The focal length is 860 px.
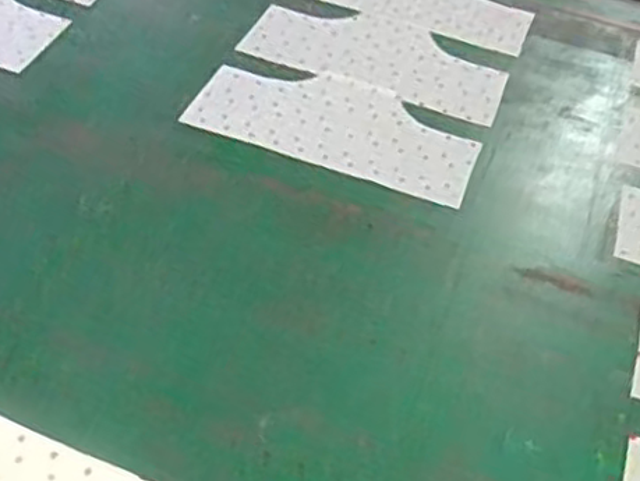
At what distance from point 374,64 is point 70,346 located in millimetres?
556

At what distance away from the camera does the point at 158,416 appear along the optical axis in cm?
70.2

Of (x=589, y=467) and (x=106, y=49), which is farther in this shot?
(x=106, y=49)

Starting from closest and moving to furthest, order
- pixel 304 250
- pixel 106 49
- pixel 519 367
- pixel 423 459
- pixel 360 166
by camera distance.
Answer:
pixel 423 459 < pixel 519 367 < pixel 304 250 < pixel 360 166 < pixel 106 49

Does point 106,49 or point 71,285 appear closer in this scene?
point 71,285

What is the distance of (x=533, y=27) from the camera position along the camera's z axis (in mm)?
1212

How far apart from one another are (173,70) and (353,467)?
1.883ft

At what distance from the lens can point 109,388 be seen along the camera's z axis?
719 millimetres

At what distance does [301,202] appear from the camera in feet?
3.008

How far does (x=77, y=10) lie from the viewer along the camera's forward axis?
1.120 meters

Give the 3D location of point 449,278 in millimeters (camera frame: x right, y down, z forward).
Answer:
(128, 38, 852)

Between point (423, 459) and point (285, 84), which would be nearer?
point (423, 459)

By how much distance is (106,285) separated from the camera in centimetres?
79.8

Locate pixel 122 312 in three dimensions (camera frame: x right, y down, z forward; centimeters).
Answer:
(-18.2, 6.6, 77.9)

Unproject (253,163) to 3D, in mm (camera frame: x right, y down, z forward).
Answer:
(-75, -85, 955)

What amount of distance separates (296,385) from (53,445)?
21.1cm

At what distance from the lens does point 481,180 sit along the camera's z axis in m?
0.965

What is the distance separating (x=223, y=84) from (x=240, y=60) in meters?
0.058

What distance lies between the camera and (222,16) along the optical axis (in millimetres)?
1148

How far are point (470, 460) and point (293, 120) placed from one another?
1.534 ft

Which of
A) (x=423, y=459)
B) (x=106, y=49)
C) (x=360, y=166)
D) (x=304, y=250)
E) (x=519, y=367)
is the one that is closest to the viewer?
(x=423, y=459)

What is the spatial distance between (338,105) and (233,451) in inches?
19.17

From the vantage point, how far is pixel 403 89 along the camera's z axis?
3.499 feet
